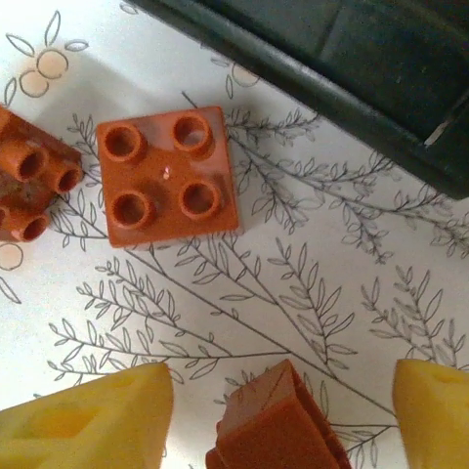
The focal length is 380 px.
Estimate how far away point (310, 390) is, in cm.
10.8
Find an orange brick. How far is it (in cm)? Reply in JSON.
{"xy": [168, 185], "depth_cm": 9.2}
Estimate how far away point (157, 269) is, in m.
0.11
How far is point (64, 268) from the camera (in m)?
0.11
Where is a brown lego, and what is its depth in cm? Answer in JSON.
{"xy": [16, 165], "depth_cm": 8.4}
